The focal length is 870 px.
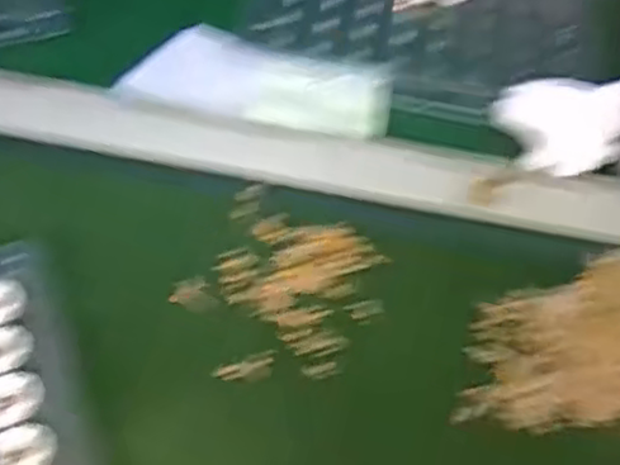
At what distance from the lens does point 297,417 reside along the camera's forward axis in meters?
0.415

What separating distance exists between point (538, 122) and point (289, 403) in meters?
0.247

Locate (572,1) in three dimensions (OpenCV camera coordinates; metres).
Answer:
(0.205, -0.181, 0.689)

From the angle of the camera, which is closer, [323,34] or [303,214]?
[303,214]

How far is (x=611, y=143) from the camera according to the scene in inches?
21.41

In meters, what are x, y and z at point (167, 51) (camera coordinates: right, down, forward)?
(-0.098, -0.125, 0.591)

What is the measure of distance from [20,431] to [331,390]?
146 mm

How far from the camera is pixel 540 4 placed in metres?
0.687

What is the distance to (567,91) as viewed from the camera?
0.554 meters

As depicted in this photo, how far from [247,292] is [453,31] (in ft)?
0.987

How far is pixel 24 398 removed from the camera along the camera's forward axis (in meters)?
0.395

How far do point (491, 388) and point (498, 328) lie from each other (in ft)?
0.114

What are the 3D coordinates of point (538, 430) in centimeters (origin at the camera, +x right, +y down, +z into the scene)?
(10.8, 9.3, 42.0)

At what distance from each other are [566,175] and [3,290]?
336mm

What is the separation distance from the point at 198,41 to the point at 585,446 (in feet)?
1.177

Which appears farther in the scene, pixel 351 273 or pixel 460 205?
pixel 460 205

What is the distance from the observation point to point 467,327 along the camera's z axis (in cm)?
45.7

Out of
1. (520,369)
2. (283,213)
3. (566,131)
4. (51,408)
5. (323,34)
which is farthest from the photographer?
(323,34)

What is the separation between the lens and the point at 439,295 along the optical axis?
46.4cm

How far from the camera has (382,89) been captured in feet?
1.900

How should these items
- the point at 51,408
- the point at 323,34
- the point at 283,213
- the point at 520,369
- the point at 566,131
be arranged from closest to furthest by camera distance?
the point at 51,408 → the point at 520,369 → the point at 283,213 → the point at 566,131 → the point at 323,34

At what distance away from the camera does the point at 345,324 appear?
0.450m
